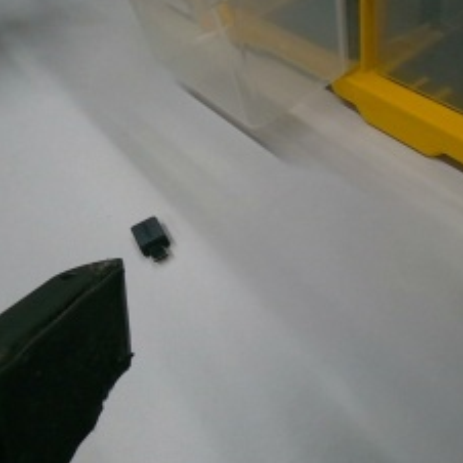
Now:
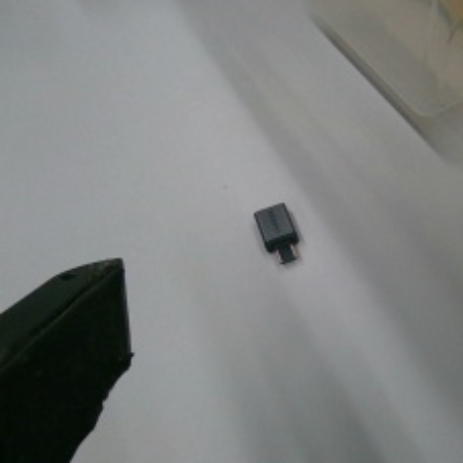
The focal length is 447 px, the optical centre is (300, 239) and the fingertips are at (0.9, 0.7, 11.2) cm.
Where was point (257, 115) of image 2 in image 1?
[132, 158]
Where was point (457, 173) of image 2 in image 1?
[297, 170]
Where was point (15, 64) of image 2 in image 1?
out of view
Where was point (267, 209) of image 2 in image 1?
[141, 223]
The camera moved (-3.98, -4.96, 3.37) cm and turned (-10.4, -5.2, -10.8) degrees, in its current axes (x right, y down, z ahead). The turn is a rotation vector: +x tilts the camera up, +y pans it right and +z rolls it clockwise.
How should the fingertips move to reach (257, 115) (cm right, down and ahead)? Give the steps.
Same point in image 1: (132, 158)
Lens distortion: small
With the camera's turn undone = (132, 158) rotated by (10.4, 5.2, 10.8) degrees = (195, 47)
Parallax in y = 47 - 115 = -68 px
Pixels from centre = 47 - 239 = -192 px
Depth = (focal length · move down - pixels from centre · move ahead) / parallax = (447 · (-4.96) - (-192) · 3.37) / (-68) = (-2217.12 - (-647.04)) / (-68) = -1570.08 / (-68) = 23.1 cm
Right of the camera = (x - centre x) · depth / focal length = (257 - 300) · 23.1 / 447 = -2.2 cm
Down from the camera = (y - centre y) · depth / focal length = (115 - 239) · 23.1 / 447 = -6.4 cm
From the fingertips = (right, down, depth) - fingertips = (-2.2, -6.4, 23.1) - (0.9, 0.7, 11.2) = (-3.1, -7.1, 11.9) cm
Is that point where the fingertips would close? no
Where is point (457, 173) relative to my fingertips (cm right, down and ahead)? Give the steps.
Same point in image 1: (297, 170)
Lens distortion: small
With the camera's turn undone = (297, 170) rotated by (10.4, 5.2, 10.8) degrees = (360, 88)
Parallax in x = 360 - 457 = -97 px
Pixels from centre = 360 - 300 = 60 px
Depth = (focal length · move right - pixels from centre · move ahead) / parallax = (447 · (-3.98) - 60 · 3.37) / (-97) = (-1779.06 - 202.2) / (-97) = -1981.26 / (-97) = 20.4 cm
Right of the camera = (x - centre x) · depth / focal length = (457 - 300) · 20.4 / 447 = 7.2 cm
Down from the camera = (y - centre y) · depth / focal length = (173 - 239) · 20.4 / 447 = -3.0 cm
From the fingertips = (right, down, depth) - fingertips = (7.2, -3.0, 20.4) - (0.9, 0.7, 11.2) = (6.3, -3.7, 9.2) cm
Is that point where the fingertips would close? no
